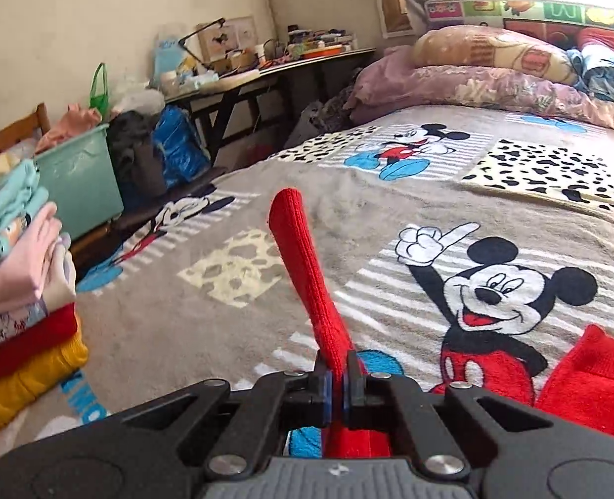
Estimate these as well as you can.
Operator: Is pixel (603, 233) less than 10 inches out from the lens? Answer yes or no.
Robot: no
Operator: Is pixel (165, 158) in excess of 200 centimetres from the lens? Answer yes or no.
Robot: no
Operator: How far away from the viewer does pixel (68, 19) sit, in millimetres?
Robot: Looks like 1091 millimetres.
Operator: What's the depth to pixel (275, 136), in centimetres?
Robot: The depth is 206.2 centimetres.
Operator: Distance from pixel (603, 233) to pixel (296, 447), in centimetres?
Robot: approx 44.9 centimetres
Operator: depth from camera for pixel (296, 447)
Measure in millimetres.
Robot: Approximately 222 millimetres.
